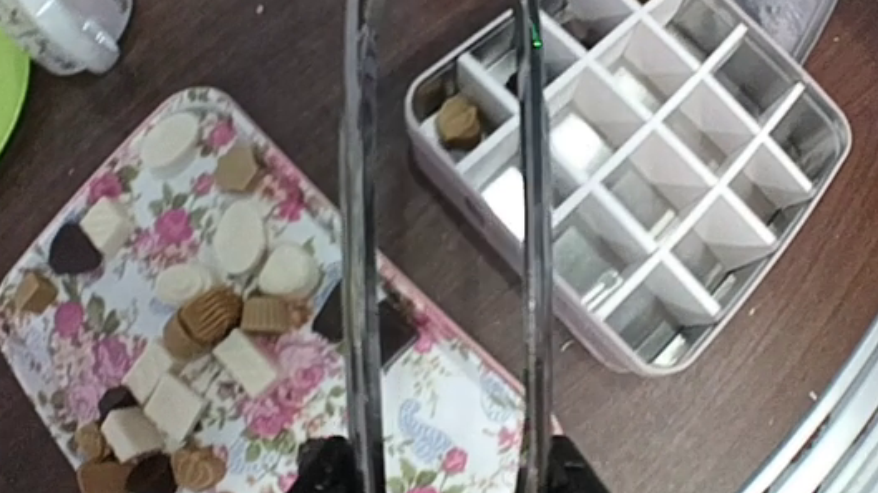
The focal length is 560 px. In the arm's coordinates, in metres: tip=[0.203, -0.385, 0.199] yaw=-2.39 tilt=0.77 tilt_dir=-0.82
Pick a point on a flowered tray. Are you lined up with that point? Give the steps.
Flowered tray: pixel (453, 405)
Where the gripper would land, going straight down: (448, 401)
Gap right in the image ≈ 0.003 m
Gap up in the image ≈ -0.003 m
Image right, in the arm's axes = (cos(yaw), sin(yaw)) = (cos(-2.39), sin(-2.39)) = (-0.731, -0.683)
Image up, in the arm's axes = (-sin(yaw), cos(yaw)) = (0.683, -0.731)
Move = gap right × image right + gap up × image up = 0.003 × (-0.731, -0.683) + (-0.003) × (0.683, -0.731) = (-0.004, 0.000) m
New position = tip + move = (0.203, -0.385) + (-0.004, 0.000) = (0.199, -0.385) m
Distance to move = √((-0.004)² + 0.000²) = 0.004 m
Lined up (within 0.02 m)? 0.004 < 0.02, so yes
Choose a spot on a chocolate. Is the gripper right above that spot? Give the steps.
Chocolate: pixel (73, 256)
Where the gripper would land, going straight down: (448, 401)
Gap right in the image ≈ -0.215 m
Gap up in the image ≈ 0.064 m
Image right, in the arm's axes = (cos(yaw), sin(yaw)) = (cos(-2.39), sin(-2.39)) = (-0.731, -0.683)
Image up, in the arm's axes = (-sin(yaw), cos(yaw)) = (0.683, -0.731)
Move = gap right × image right + gap up × image up = -0.215 × (-0.731, -0.683) + 0.064 × (0.683, -0.731) = (0.201, 0.100) m
New position = tip + move = (0.203, -0.385) + (0.201, 0.100) = (0.404, -0.285) m
Distance to move = √(0.201² + 0.100²) = 0.225 m
Lined up (within 0.02 m)? 0.225 ≥ 0.02, so no
